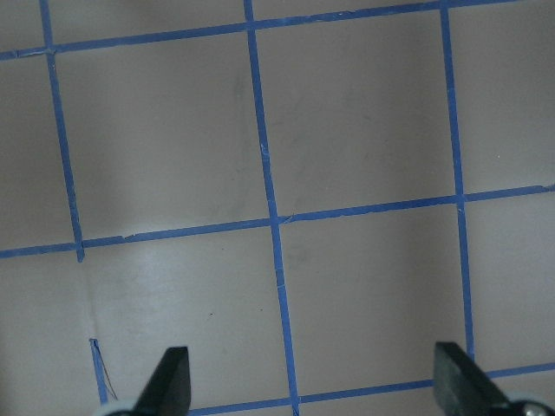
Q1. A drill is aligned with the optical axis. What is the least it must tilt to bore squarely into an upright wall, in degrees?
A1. Approx. 85 degrees.

